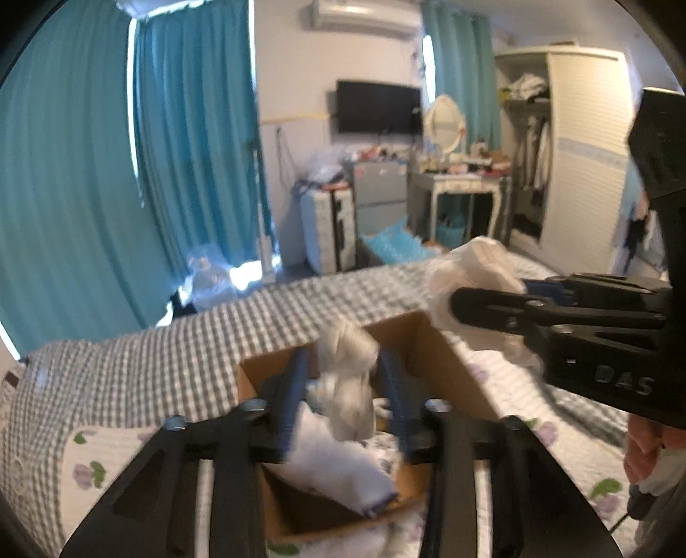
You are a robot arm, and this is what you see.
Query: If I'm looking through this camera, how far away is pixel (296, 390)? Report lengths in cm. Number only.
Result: 8.7
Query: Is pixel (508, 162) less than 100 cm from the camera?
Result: no
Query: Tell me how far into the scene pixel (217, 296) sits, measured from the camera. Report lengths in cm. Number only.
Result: 134.0
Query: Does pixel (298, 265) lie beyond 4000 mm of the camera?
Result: no
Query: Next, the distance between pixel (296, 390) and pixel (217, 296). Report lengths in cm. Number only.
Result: 141.6
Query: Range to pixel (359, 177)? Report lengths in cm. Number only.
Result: 158.3
